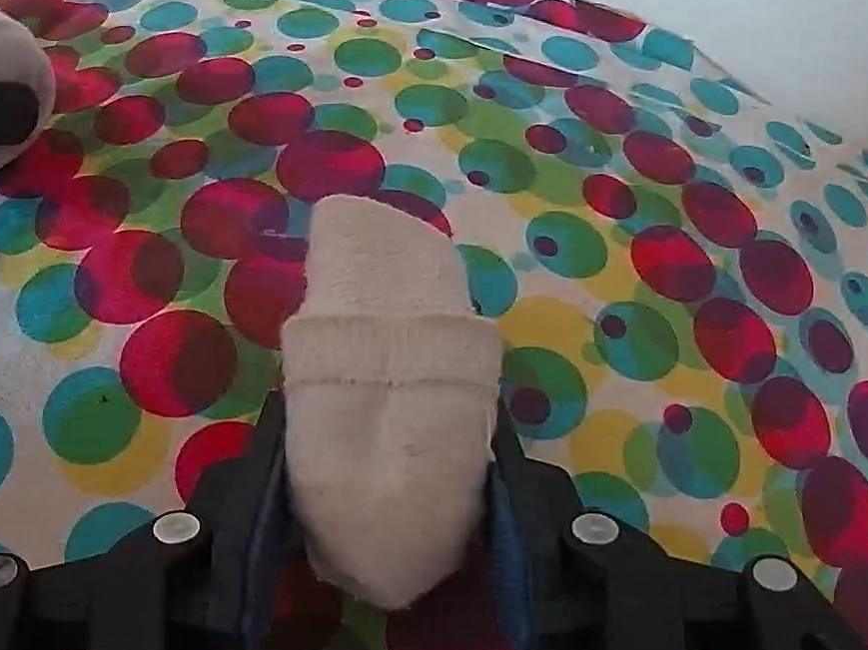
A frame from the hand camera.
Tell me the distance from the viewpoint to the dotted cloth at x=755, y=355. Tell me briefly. Roughly 149 millimetres from the viewpoint.
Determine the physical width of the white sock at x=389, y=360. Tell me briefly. Somewhere near 35 millimetres.
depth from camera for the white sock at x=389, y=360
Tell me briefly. Estimated at 100 millimetres.
